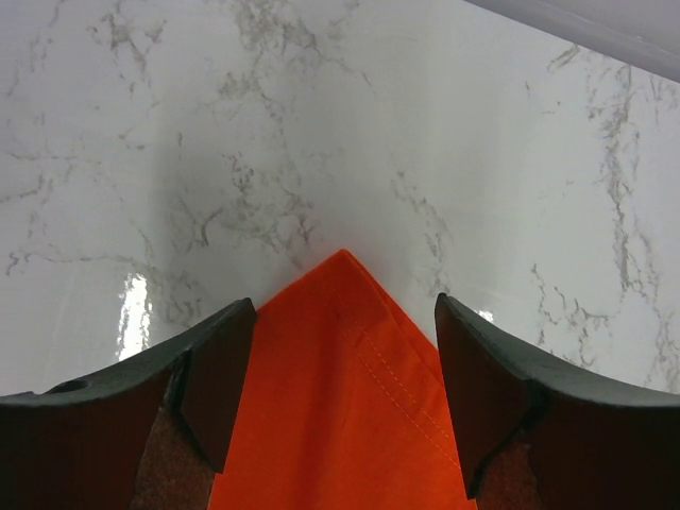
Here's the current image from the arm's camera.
Q1. What depth does the camera see point (133, 276) at? [meters]
A1. Roughly 0.141 metres from the viewpoint.

Q2. Find which of point (242, 172) and point (564, 38) lies farther from the camera.
A2. Looks like point (564, 38).

Q3. distance from point (583, 284) to point (269, 305)? [meters]
A3. Approximately 0.145 metres.

Q4. please estimate depth for point (379, 310)
[meters]
A4. Maybe 0.164 metres.

Q5. Now find how far point (242, 172) is from point (133, 276). [meters]
A5. I get 0.052 metres.

